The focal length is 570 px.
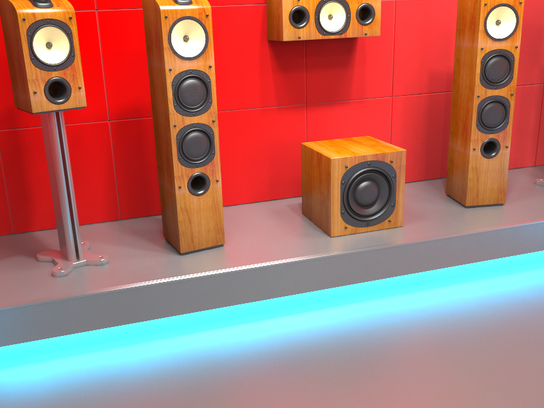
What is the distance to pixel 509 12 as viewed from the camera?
2590mm

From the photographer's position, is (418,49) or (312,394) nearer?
(312,394)

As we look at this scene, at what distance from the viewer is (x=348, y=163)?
2452 mm

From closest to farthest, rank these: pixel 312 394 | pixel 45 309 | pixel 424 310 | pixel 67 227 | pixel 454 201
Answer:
1. pixel 312 394
2. pixel 45 309
3. pixel 67 227
4. pixel 424 310
5. pixel 454 201

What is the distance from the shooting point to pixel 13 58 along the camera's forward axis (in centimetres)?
206

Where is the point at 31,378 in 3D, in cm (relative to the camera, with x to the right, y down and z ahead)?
(-85, 62, 200)

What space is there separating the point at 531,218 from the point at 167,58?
1.80 metres

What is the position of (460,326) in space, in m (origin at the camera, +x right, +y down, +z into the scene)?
(0.74, 0.48, 2.27)

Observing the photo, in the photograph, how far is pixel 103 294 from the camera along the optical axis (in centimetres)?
208

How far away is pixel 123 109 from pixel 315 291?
4.06ft

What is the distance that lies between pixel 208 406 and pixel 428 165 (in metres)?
2.04

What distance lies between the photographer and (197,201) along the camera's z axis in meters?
2.35

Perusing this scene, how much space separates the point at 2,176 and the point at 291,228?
1.36m

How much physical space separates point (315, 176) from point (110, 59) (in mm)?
1085

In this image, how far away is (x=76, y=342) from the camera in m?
2.23

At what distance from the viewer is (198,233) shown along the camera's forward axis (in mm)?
2391

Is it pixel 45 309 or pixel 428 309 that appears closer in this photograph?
pixel 45 309

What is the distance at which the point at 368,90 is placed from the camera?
3.06 m

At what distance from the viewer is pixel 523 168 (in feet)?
11.6

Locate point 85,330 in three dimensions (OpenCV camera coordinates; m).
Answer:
(-0.69, 0.47, 2.10)

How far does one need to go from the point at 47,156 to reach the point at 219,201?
0.71 meters

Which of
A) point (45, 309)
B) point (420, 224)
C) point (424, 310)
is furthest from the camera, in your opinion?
point (420, 224)
